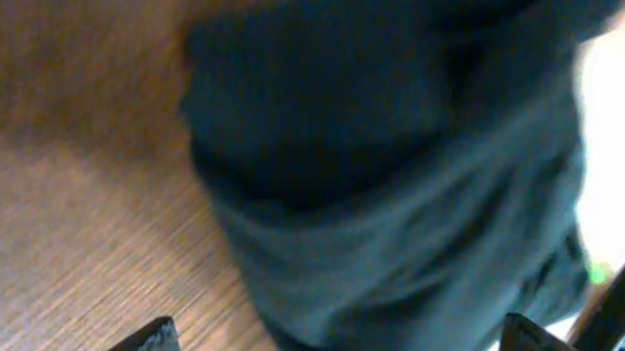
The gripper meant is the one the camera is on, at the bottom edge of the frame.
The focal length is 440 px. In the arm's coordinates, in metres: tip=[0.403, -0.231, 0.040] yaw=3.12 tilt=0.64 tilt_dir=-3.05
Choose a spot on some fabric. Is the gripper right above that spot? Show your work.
Fabric: pixel (316, 143)
Where the gripper would land: (249, 252)
Gap right in the image ≈ 0.021 m
Gap up in the image ≈ 0.030 m
Image right, in the arm's axes = (cos(yaw), sin(yaw)) = (cos(3.12), sin(3.12)) = (-1.000, 0.022)
Image up, in the arm's axes = (-sin(yaw), cos(yaw)) = (-0.022, -1.000)
Move = gap right × image right + gap up × image up = 0.021 × (-1.000, 0.022) + 0.030 × (-0.022, -1.000) = (-0.022, -0.030) m
New position = tip + move = (0.403, -0.231) + (-0.022, -0.030) = (0.381, -0.261) m
Length of the move = √((-0.022)² + (-0.030)²) = 0.037 m
Lined up (within 0.02 m)? 0.037 ≥ 0.02, so no
